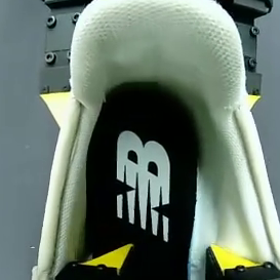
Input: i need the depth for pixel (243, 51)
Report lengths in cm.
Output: 10.3 cm
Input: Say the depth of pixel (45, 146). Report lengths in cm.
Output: 15.4 cm
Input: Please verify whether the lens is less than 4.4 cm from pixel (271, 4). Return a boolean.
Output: False
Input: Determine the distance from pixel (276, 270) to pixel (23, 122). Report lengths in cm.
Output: 19.1 cm
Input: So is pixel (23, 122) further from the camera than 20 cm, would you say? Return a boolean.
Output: False
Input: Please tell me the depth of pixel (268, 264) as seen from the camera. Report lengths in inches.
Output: 2.5 in
